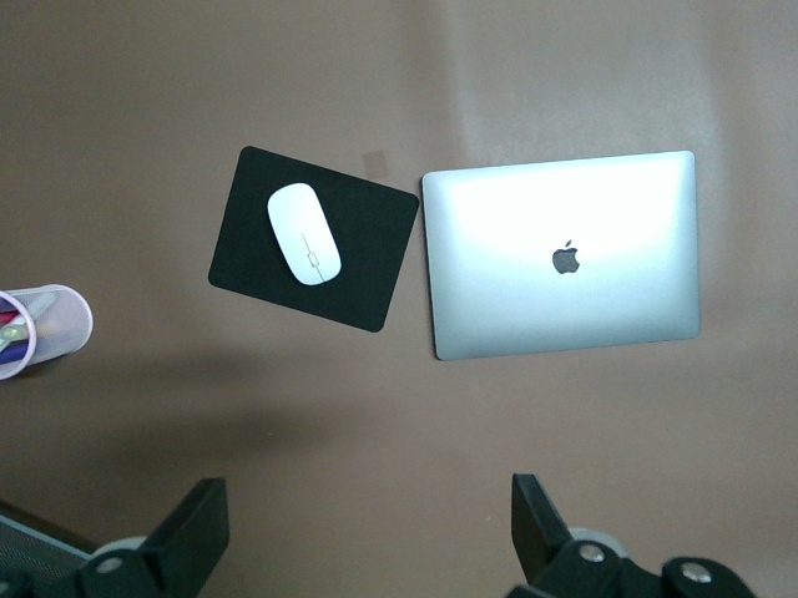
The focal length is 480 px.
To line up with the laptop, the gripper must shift right.
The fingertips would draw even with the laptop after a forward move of 0.38 m.
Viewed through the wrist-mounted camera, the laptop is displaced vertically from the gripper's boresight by 0.08 m up.
